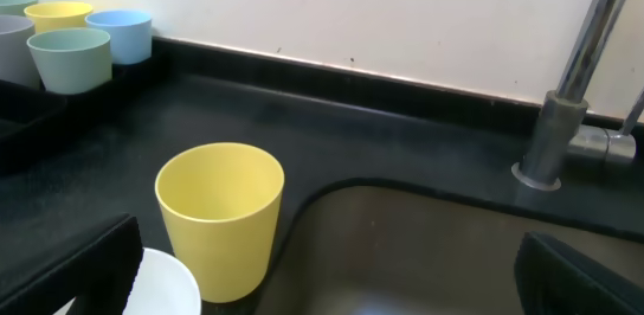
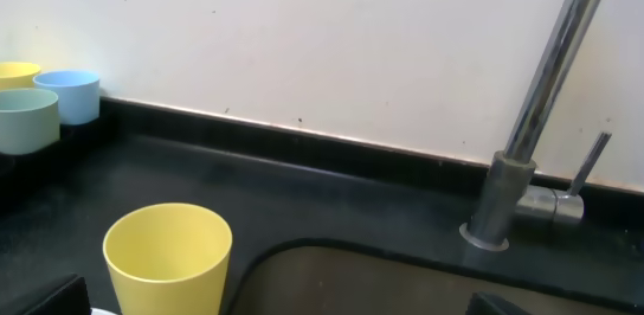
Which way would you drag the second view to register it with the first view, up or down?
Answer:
Up
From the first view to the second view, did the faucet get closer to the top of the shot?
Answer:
No
